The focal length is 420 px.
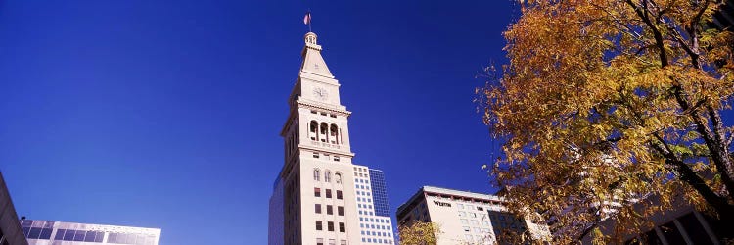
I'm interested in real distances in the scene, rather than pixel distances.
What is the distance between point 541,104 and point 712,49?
13.5ft

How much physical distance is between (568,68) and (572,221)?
411 cm

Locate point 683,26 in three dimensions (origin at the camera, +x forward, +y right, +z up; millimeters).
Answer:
(10008, 7600, 2291)

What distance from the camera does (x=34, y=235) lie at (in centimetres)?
7112

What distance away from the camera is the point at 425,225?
45562 mm

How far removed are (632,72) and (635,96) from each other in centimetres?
84

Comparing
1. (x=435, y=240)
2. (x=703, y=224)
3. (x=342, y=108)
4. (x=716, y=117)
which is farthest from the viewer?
(x=342, y=108)

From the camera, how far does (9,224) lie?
83.3 feet

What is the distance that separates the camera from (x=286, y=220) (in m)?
62.1

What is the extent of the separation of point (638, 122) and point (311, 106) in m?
59.0

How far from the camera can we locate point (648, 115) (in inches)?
402

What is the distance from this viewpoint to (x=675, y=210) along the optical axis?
26.8m

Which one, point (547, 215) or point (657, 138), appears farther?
point (547, 215)

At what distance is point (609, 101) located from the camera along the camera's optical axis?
10.5m

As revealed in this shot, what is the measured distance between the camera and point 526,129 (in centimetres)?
1170

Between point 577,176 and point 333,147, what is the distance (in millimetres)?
54197

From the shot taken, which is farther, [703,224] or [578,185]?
[703,224]

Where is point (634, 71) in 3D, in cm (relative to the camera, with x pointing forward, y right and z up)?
(961, 617, 118)

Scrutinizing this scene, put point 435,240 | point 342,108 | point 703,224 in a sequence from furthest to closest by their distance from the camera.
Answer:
point 342,108, point 435,240, point 703,224

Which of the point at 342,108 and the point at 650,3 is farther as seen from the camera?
the point at 342,108

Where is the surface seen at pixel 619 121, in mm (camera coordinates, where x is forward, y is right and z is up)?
(10344, 6253, 36)

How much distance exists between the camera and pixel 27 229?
71312 mm

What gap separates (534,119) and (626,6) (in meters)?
3.81
